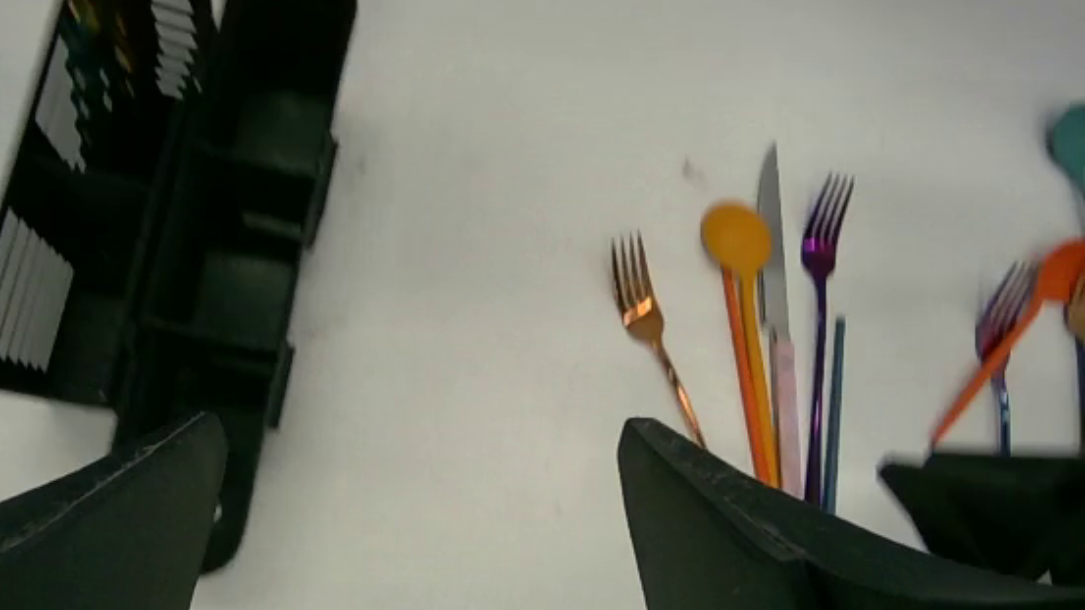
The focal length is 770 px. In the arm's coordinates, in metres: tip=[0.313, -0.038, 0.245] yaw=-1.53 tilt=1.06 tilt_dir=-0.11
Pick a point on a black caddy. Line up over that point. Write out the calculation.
Black caddy: at (232, 232)
Where the gripper would land: (311, 451)
Gap right in the image ≈ -0.042 m
Gap up in the image ≈ 0.104 m
Image right, in the arm's axes = (cos(yaw), sin(yaw)) = (cos(-1.53), sin(-1.53)) = (0.041, -0.999)
Image up, in the arm's axes = (-sin(yaw), cos(yaw)) = (0.999, 0.041)
Move = gap right * image right + gap up * image up = -0.042 * (0.041, -0.999) + 0.104 * (0.999, 0.041) = (0.102, 0.046) m
Goal = tip + move = (0.313, -0.038) + (0.102, 0.046) = (0.415, 0.008) m
Distance to move = sqrt(0.102^2 + 0.046^2) = 0.112 m
Lined up before moving (within 0.02 m)? 0.112 >= 0.02, so no
